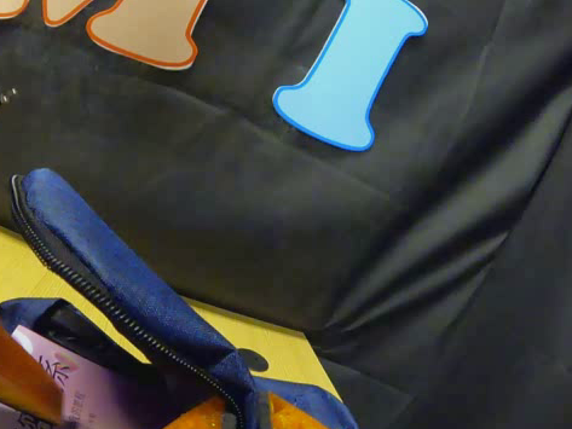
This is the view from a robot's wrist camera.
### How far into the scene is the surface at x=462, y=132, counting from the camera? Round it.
61 centimetres

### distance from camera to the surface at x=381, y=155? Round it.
58 centimetres

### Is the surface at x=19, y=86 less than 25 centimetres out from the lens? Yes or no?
no

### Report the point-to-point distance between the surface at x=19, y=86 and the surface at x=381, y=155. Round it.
53 centimetres

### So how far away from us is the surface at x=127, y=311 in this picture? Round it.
11 centimetres

